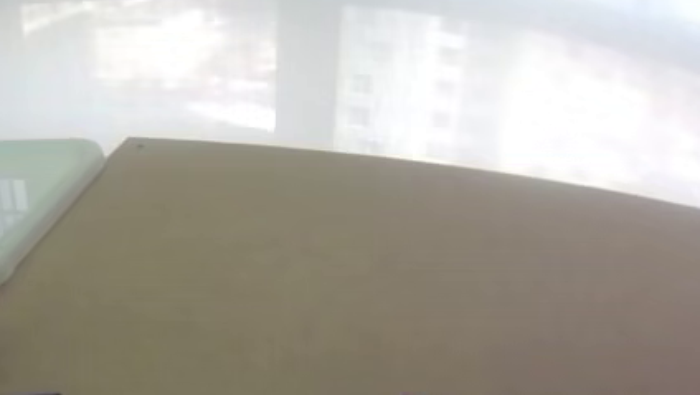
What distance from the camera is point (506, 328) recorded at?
0.345m

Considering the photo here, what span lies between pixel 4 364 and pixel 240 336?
13.6 cm

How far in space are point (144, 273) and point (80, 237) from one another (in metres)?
0.075

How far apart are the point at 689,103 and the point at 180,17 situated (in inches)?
29.22

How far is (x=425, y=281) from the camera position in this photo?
0.382 meters

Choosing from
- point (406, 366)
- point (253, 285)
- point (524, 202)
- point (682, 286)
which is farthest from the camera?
point (524, 202)

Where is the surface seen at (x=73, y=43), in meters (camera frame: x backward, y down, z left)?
(-0.740, -0.235, 0.389)

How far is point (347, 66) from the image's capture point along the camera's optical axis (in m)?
0.753

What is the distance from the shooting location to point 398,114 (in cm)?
77.9

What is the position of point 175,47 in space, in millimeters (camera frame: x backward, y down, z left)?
(-744, -213, 232)

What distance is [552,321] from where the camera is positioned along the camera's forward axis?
0.356 m

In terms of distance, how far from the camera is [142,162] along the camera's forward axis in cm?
51.9

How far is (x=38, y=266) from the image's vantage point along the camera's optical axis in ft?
1.130

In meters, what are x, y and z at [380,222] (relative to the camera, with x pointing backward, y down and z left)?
(-0.451, 0.019, -0.024)

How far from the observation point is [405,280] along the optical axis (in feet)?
1.252

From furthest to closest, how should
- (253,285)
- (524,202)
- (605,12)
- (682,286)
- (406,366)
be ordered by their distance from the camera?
(605,12)
(524,202)
(682,286)
(253,285)
(406,366)

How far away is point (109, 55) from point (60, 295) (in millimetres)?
528

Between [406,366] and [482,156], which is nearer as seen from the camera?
[406,366]

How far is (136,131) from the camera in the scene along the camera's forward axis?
79.6 cm

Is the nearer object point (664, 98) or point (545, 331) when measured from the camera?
point (545, 331)

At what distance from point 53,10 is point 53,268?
54.2cm

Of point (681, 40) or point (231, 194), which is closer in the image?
point (231, 194)

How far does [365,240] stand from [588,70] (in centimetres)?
50.0
